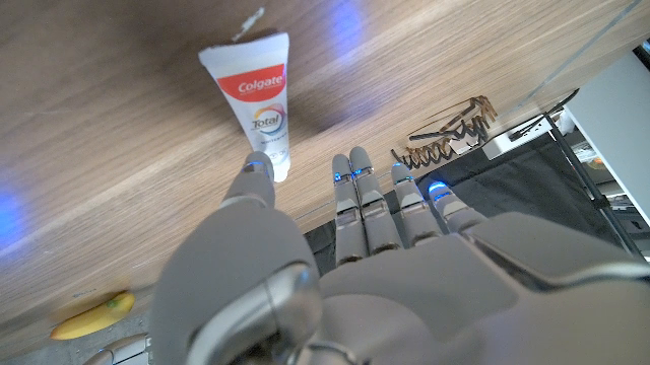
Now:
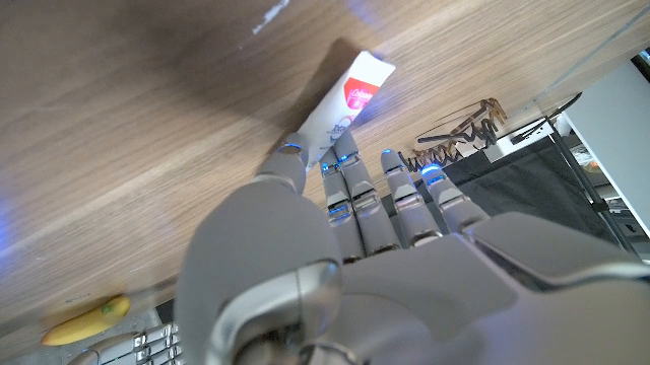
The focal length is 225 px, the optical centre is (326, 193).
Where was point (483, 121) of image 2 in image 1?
[475, 118]
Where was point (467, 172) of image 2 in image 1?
[466, 170]
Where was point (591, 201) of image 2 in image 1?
[592, 197]
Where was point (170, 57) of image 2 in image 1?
[157, 64]
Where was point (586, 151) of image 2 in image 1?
[590, 148]
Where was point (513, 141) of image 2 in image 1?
[511, 138]
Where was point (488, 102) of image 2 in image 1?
[477, 100]
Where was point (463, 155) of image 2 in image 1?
[457, 152]
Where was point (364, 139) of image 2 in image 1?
[353, 137]
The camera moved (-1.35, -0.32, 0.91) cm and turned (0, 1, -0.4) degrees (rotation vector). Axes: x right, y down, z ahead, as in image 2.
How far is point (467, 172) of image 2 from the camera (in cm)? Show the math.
In image 1: (466, 170)
Lens distortion: small
Without the rotation = (466, 170) rotated by (0, -1, 0.4) degrees = (461, 171)
Shift in x = 461 - 467 = -6 px, too small to triangulate
Depth: about 75.2 cm
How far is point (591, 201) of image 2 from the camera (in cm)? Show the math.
In image 1: (592, 197)
Lens distortion: small
Without the rotation = (592, 197) rotated by (0, -1, 0.4) degrees = (583, 199)
Shift in x = 583 - 591 = -8 px, too small to triangulate
Depth: about 69.1 cm
